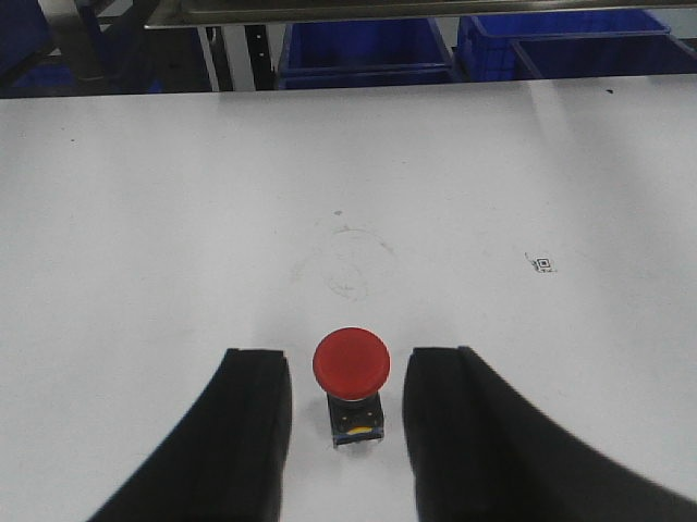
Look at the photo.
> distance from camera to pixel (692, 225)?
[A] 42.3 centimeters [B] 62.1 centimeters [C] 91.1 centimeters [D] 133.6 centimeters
[A] 42.3 centimeters
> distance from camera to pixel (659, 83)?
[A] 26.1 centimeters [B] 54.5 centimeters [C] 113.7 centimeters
[B] 54.5 centimeters
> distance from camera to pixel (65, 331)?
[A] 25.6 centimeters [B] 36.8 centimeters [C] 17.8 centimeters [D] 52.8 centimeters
[B] 36.8 centimeters
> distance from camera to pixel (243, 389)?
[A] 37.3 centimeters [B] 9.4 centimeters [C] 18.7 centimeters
[B] 9.4 centimeters
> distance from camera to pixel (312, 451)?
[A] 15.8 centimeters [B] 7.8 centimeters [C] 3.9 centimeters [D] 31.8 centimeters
[D] 31.8 centimeters
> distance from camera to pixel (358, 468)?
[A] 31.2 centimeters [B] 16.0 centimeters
[A] 31.2 centimeters
